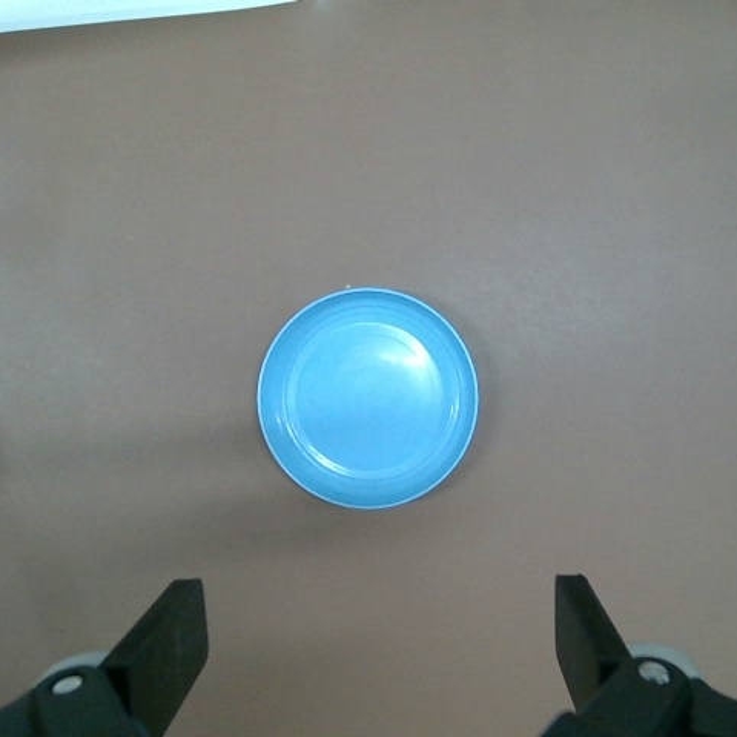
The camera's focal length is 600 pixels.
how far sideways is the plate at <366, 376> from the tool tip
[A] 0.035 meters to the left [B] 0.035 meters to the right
A
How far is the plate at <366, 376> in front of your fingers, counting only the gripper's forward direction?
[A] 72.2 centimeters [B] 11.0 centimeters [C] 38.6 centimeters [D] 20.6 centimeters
C
